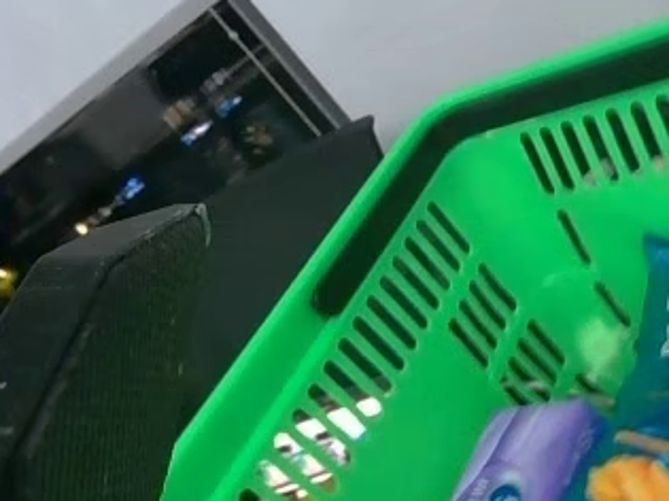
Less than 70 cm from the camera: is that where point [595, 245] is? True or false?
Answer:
True
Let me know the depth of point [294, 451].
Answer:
Somewhere near 32.1 cm.
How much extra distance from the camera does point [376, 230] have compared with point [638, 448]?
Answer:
By about 7.9 cm.
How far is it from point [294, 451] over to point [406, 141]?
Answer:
It comes to 14.1 cm.
